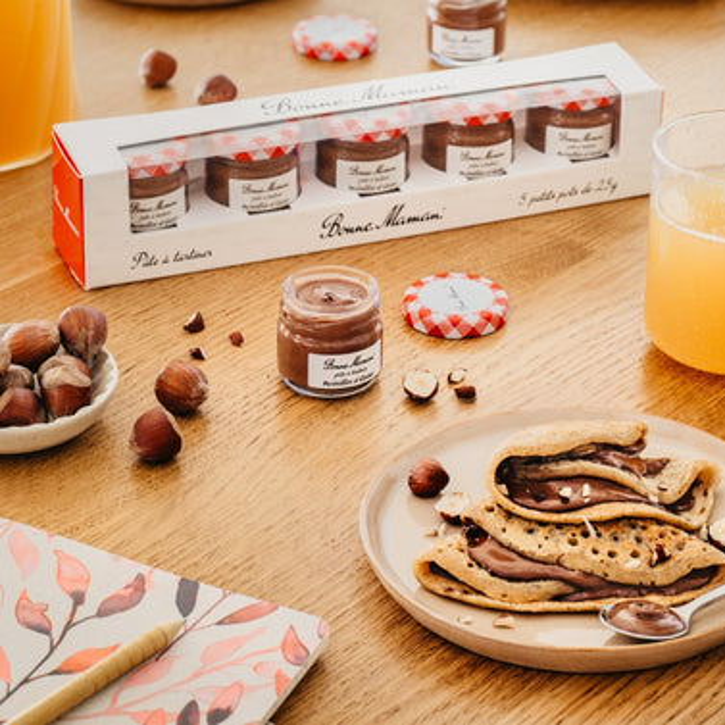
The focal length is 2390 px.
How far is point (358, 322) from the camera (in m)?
0.94
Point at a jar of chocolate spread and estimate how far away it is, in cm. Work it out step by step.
Position in the image: (329, 331)
Edges: (327, 397), (331, 266)
Size in pixels = sqrt((331 - 327)**2 + (397 - 266)**2) = 131 px
Real size ~ 5.2 cm
Depth = focal length * real size / size in pixels = 2390 * 5.2 / 131 = 94.9 cm
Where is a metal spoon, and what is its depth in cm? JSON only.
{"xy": [679, 616], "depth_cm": 82.0}
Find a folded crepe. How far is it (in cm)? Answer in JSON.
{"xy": [568, 564], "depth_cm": 83.1}
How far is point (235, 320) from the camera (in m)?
1.01
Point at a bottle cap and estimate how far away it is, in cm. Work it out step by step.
Position in the image: (454, 306)
Edges: (402, 304), (506, 306)
Size in pixels = sqrt((506 - 402)**2 + (306 - 304)**2) = 104 px
Real size ~ 4.4 cm
Depth = focal length * real size / size in pixels = 2390 * 4.4 / 104 = 101.1 cm
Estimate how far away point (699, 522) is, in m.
0.86
